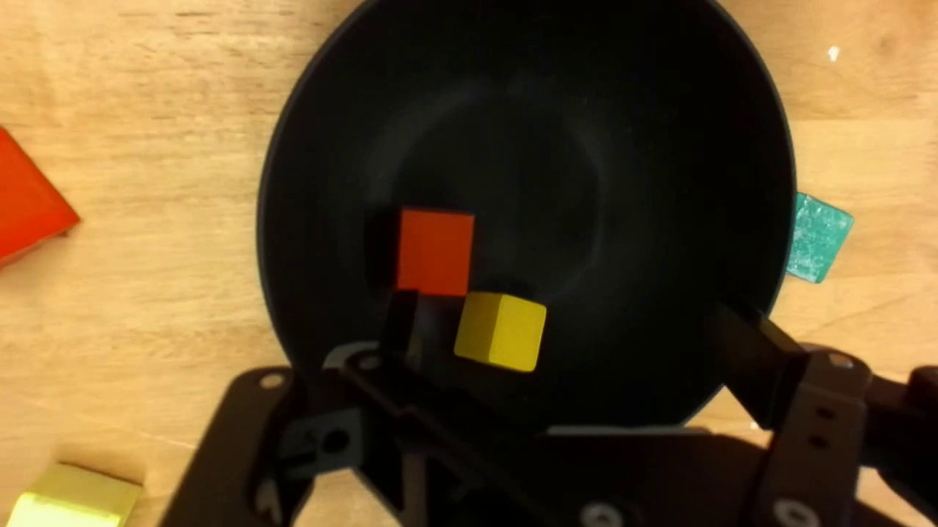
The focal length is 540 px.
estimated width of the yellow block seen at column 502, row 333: 3.4 cm
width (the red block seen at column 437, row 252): 2.8 cm
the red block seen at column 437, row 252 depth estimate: 20.4 cm
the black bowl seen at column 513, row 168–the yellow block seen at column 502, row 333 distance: 6.7 cm
